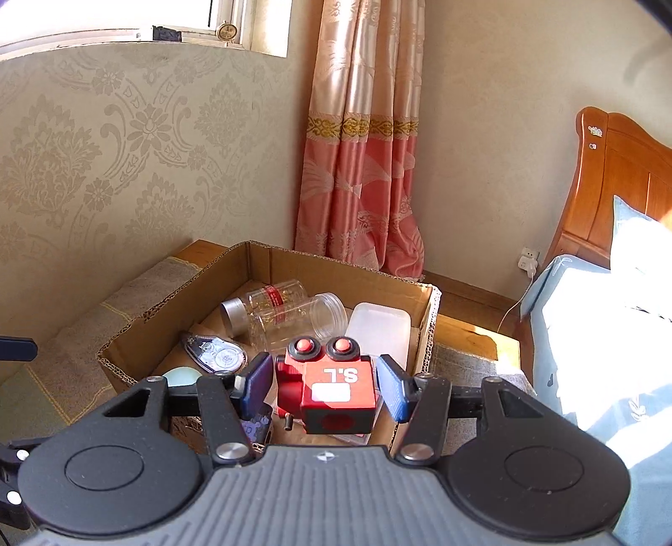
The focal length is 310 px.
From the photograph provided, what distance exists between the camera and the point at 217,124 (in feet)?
1.64

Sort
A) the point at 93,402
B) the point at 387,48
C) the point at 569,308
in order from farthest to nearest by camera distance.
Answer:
the point at 569,308, the point at 387,48, the point at 93,402

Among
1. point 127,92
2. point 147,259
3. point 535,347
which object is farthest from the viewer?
point 535,347

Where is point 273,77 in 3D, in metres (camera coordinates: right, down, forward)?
(-0.115, -0.475, 0.585)

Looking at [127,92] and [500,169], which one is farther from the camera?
[500,169]

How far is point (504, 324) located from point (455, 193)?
0.61 metres

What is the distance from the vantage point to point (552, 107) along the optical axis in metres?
0.84

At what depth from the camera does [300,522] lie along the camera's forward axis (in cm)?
3.9

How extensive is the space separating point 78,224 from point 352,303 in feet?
1.26

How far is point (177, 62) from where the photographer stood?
351mm

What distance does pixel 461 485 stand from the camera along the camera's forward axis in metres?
0.04

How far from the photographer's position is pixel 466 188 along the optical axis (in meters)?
1.18

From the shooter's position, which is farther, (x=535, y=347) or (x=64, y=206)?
(x=535, y=347)

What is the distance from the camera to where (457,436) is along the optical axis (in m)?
0.26

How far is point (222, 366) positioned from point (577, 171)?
1.29 m

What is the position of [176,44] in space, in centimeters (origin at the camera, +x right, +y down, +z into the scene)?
(-22.7, -37.2, 32.8)

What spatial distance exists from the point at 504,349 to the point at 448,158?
1.03 meters

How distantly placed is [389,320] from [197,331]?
21.2 centimetres

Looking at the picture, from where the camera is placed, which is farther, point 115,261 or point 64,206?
point 115,261

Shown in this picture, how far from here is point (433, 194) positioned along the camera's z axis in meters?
1.25

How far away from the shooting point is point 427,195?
1.26 meters

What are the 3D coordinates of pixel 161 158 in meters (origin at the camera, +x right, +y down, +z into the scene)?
(-0.258, -0.203, 0.415)

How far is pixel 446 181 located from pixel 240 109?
95.7 centimetres
